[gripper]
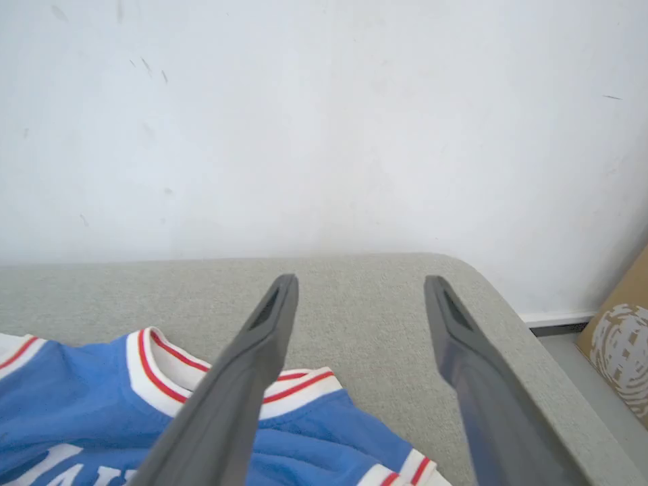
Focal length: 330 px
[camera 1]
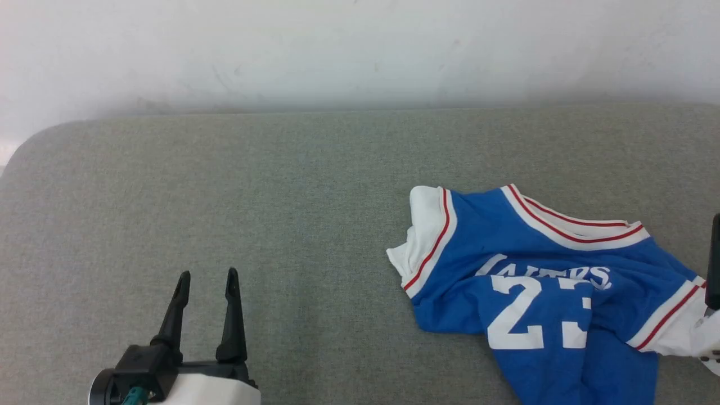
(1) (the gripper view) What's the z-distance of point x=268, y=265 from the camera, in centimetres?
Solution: Approx. 42.8 centimeters.
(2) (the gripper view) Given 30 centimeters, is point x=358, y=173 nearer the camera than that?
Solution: No.
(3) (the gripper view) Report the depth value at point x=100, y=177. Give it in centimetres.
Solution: Approx. 47.1 centimeters.
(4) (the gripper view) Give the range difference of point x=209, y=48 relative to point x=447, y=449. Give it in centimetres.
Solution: Approx. 15.2 centimeters.
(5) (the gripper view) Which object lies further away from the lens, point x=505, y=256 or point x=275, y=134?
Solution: Point x=505, y=256.
